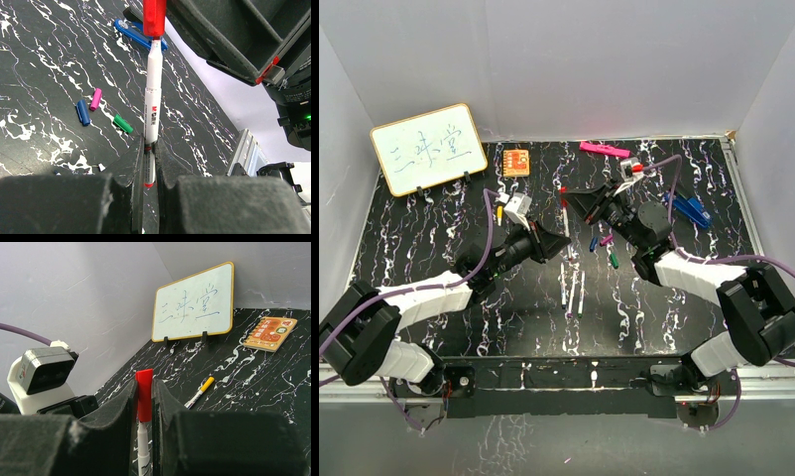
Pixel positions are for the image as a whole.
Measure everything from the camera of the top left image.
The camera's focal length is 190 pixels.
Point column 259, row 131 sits 663 millimeters from the camera.
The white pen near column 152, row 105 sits 117 millimeters from the camera.
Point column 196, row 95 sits 577 millimeters from the camera.
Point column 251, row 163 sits 602 millimeters from the camera.
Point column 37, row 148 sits 252 millimeters from the camera.
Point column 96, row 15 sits 450 millimeters from the camera.
